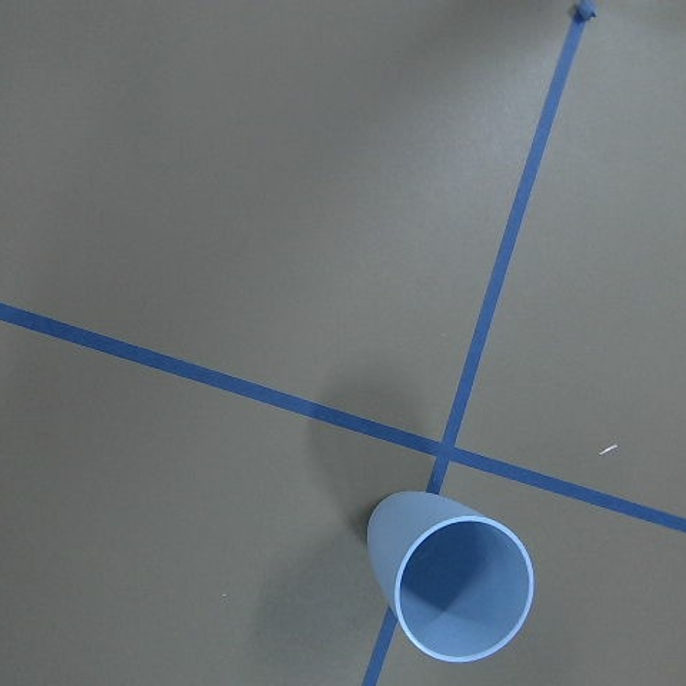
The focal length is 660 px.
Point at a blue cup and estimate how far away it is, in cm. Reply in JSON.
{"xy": [452, 570], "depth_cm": 42.5}
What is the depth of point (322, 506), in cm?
44.5
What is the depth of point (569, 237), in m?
0.471
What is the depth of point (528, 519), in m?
0.472
